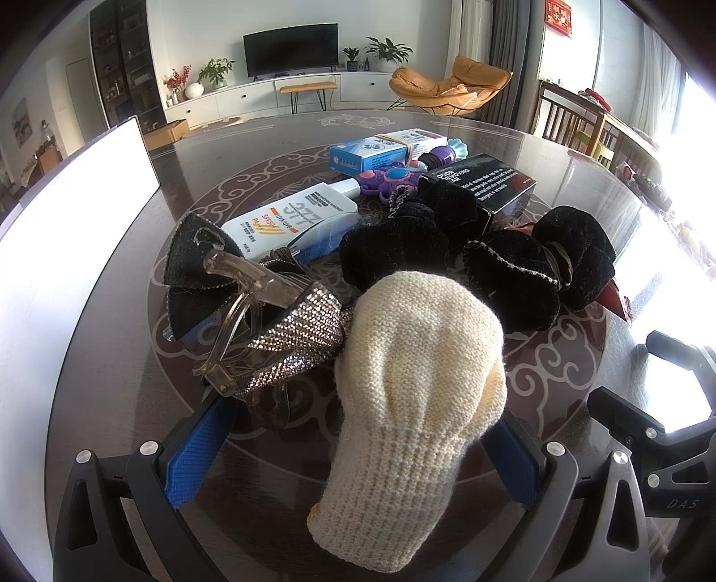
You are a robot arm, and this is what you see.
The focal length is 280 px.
Looking through the camera, the surface at 459,508 is about 87 millimetres away.
Looking through the camera, the surface at 507,231 is about 123 millimetres away.
Looking through the camera, the surface at 544,395 is about 114 millimetres away.
Looking through the camera, the surface at 298,340 is about 76 millimetres away.
